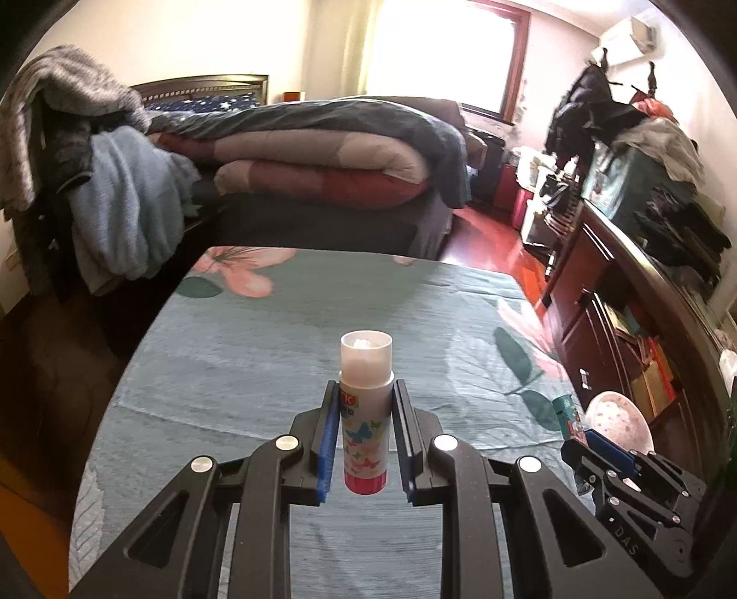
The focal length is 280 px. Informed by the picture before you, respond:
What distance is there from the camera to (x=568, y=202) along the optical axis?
1300 millimetres

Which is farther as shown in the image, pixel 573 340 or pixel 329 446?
pixel 573 340

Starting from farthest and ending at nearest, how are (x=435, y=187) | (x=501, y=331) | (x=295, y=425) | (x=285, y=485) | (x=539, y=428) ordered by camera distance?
(x=435, y=187) > (x=501, y=331) > (x=539, y=428) > (x=295, y=425) > (x=285, y=485)

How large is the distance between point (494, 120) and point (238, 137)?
2779 millimetres

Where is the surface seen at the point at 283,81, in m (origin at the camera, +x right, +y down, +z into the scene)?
(-0.884, -2.599, 2.217)

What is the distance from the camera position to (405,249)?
0.591 meters

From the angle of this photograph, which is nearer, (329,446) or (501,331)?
(329,446)

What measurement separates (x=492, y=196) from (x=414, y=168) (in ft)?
8.004

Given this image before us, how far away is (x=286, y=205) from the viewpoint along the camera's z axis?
0.620 metres

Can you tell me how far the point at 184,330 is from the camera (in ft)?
0.937

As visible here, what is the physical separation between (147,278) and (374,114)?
613 millimetres

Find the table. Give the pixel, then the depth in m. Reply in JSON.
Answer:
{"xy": [276, 360], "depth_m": 0.277}

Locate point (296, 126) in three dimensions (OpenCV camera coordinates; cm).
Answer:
(-15.7, -44.6, 53.8)

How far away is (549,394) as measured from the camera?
11.01 inches

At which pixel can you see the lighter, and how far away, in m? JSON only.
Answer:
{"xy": [566, 409], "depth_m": 0.159}

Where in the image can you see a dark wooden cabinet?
(621, 295)

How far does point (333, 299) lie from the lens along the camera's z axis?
0.356 meters

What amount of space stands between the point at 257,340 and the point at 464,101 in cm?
323.3

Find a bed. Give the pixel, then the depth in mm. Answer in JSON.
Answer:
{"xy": [322, 156], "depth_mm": 537}

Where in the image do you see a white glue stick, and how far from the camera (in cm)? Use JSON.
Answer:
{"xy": [365, 409], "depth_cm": 10.9}

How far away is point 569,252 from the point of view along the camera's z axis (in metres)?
1.118

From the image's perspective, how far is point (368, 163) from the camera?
0.507 m
